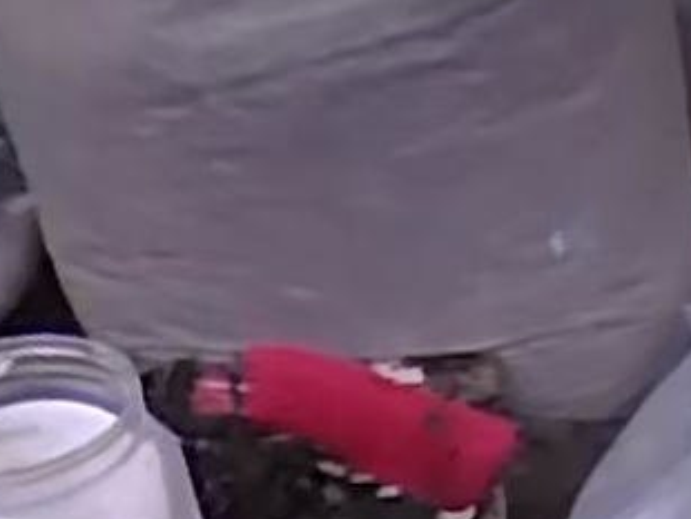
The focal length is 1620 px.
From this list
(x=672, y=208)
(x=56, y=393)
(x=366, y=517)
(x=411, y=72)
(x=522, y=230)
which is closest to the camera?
(x=56, y=393)

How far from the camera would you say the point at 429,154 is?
113.3 centimetres

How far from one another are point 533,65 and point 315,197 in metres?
0.199

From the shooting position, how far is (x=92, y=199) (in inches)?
46.54

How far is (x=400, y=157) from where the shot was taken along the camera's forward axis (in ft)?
3.688

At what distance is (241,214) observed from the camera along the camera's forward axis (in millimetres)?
1143

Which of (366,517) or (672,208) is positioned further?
(672,208)

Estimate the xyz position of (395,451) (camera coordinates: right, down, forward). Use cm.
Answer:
(3.3, 12.5, 105.4)

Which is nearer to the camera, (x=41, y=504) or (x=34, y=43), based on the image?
(x=41, y=504)

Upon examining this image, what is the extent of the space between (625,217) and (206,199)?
0.393m

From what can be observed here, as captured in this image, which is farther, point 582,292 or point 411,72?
point 582,292

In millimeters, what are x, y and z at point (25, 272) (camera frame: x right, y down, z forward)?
(-270, 11, 1373)

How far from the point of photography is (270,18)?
1060 mm

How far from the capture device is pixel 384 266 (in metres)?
1.158

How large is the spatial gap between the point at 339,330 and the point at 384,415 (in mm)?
156

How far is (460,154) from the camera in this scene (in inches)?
45.23

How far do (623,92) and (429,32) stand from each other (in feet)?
1.004

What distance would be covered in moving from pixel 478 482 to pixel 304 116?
0.269 metres

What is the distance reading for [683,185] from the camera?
1.477 m

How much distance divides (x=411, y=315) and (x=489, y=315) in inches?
2.38

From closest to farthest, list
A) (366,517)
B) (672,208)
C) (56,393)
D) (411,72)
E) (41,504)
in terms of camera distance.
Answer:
(41,504) < (56,393) < (366,517) < (411,72) < (672,208)

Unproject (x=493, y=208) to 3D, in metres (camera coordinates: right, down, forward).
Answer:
(0.107, -0.037, 1.178)

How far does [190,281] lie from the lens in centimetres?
121.4
